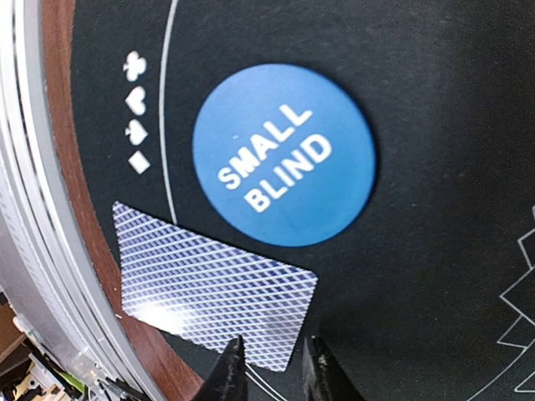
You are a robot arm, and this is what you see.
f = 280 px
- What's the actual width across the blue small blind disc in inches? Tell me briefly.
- For the blue small blind disc, the width is 1.9 inches.
